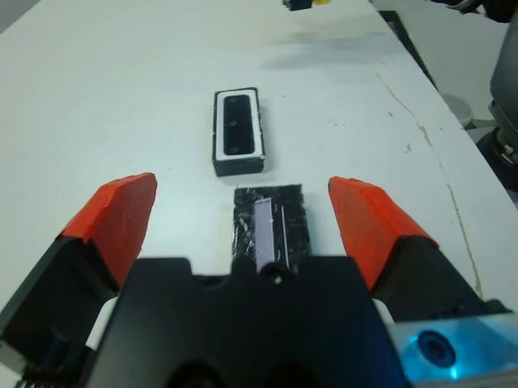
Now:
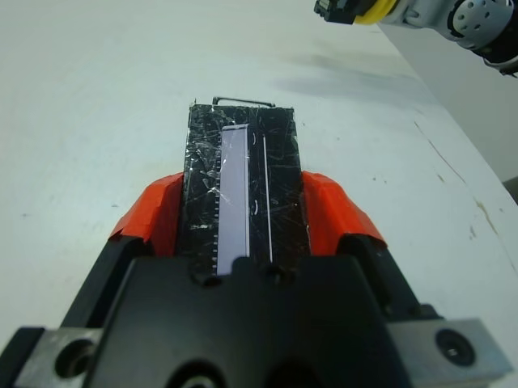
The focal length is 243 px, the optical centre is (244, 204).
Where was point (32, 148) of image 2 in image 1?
[110, 147]
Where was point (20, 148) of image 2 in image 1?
[103, 148]
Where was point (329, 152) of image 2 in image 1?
[300, 112]
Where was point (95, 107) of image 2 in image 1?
[140, 114]
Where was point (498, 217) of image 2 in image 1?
[436, 135]
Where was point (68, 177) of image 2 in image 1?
[135, 159]
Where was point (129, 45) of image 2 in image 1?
[151, 64]
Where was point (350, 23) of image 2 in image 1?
[309, 6]
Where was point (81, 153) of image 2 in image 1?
[138, 144]
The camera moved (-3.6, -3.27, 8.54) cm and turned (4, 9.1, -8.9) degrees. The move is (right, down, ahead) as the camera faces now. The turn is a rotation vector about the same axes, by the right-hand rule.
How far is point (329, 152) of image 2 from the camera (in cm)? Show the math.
Match in image 1: (300, 112)
Lens distortion: small
Without the rotation = (300, 112) rotated by (-4, -9.1, 8.9) degrees = (271, 139)
Shift in x = 271 - 329 = -58 px
Pixels from centre = 271 - 244 = 27 px
Depth = (focal length * move right - pixels from centre * move ahead) / shift = (243 * (-3.6) - 27 * 8.54) / (-58) = (-874.8 - 230.58) / (-58) = -1105.38 / (-58) = 19.1 cm
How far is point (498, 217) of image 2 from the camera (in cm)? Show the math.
Match in image 1: (436, 135)
Lens distortion: too large to triangulate
Depth by eye ~ 17.4 cm
